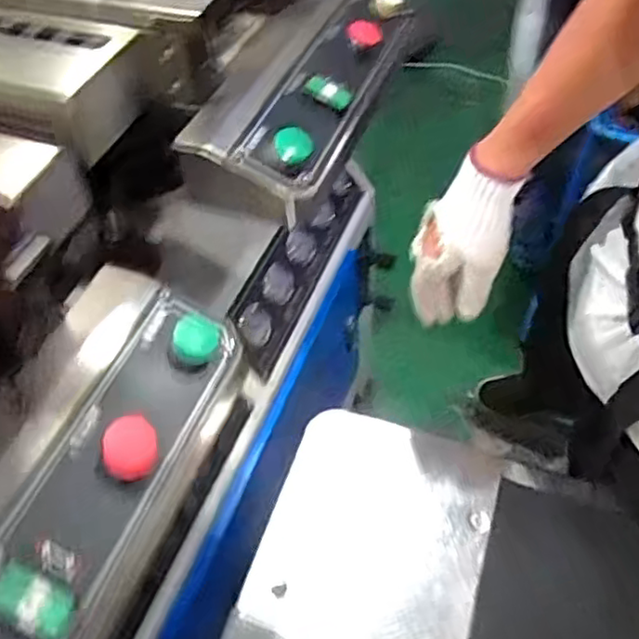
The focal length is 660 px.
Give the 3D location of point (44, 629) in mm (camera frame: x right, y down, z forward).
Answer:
(-182, 203, 451)

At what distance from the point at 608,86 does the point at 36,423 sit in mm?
542

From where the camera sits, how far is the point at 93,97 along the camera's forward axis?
61.5cm

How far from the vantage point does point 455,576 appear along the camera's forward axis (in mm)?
669

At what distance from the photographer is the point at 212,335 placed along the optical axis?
0.60 m

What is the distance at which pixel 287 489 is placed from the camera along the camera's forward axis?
719 millimetres

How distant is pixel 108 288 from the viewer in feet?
1.96

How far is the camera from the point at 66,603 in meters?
0.46

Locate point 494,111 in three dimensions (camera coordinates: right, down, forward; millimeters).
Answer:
(634, -755, 2374)

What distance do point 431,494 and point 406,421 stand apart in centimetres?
79.9

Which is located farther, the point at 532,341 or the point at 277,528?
the point at 532,341

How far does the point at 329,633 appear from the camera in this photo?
2.101 ft

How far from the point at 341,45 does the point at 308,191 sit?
233 millimetres

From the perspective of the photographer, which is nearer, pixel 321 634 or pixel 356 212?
pixel 321 634

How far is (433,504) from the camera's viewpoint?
0.71m

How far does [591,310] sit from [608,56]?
21.1 centimetres

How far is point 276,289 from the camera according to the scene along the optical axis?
923mm

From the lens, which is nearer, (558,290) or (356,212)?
(356,212)

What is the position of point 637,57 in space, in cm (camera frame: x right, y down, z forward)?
(24.6, -20.3, 50.7)

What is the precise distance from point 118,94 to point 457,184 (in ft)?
1.14

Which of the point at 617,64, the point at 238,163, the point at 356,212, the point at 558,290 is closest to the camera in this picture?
the point at 617,64

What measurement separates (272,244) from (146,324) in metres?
0.34

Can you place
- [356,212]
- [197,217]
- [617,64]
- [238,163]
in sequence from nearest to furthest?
1. [617,64]
2. [238,163]
3. [197,217]
4. [356,212]
